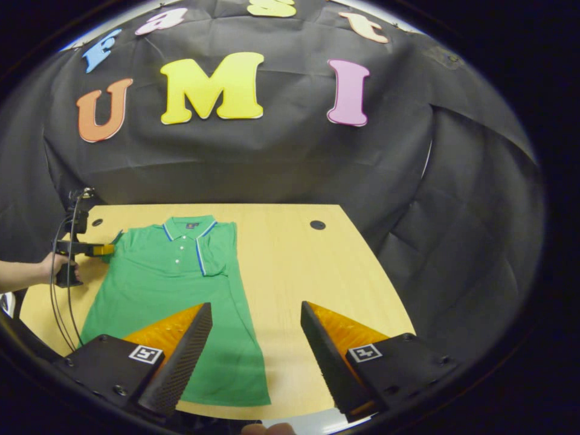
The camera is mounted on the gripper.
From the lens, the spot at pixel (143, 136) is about 19.5 inches away.
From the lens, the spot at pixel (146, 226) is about 21.0 inches away.
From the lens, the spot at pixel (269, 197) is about 29.3 inches away.
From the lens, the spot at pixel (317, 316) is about 4.6 inches away.
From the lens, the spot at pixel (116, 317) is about 9.1 inches away.
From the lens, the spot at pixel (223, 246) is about 20.2 inches away.
